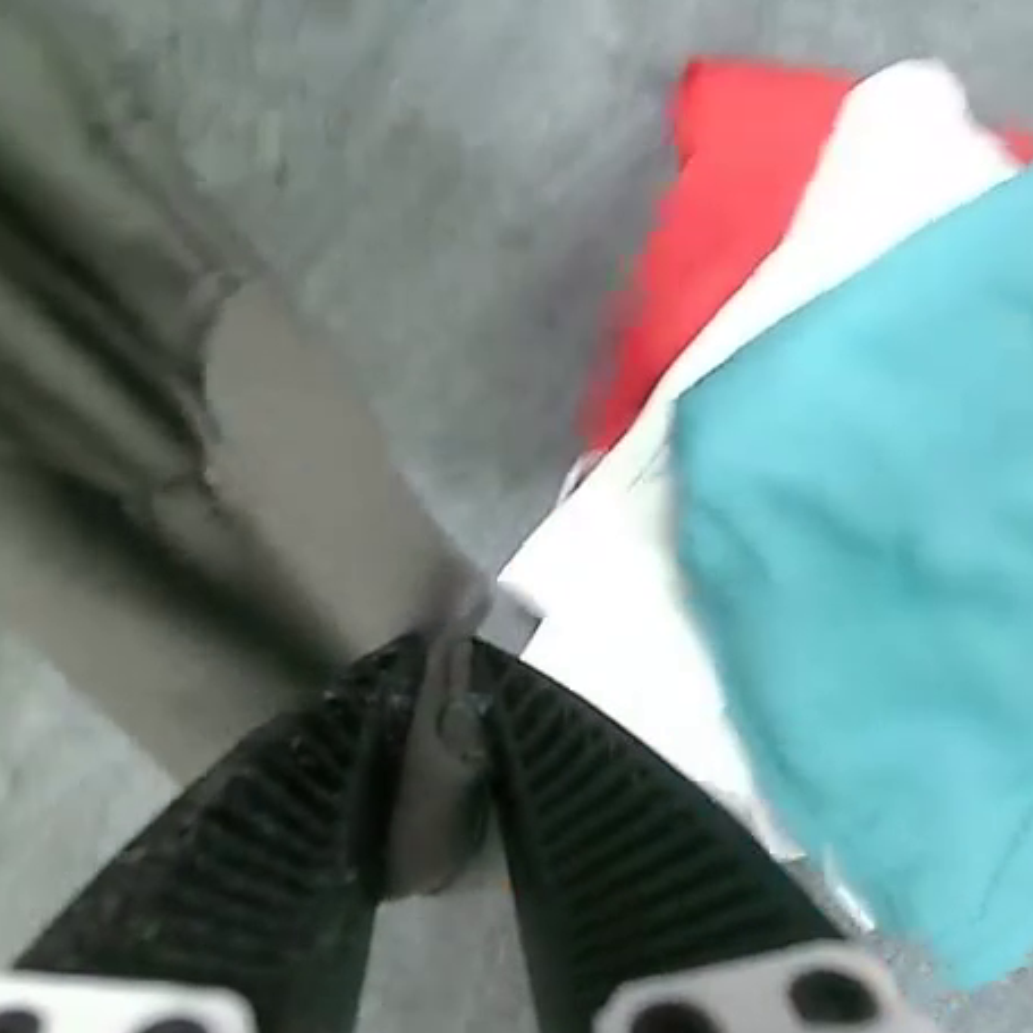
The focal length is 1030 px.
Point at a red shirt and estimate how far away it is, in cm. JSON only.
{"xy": [716, 207], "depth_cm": 21.5}
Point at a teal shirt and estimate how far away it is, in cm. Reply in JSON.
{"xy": [943, 498], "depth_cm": 22.6}
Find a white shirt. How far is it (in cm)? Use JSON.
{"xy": [602, 616], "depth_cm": 23.1}
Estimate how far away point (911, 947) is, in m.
0.323
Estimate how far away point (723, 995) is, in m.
0.076
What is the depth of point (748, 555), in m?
0.220
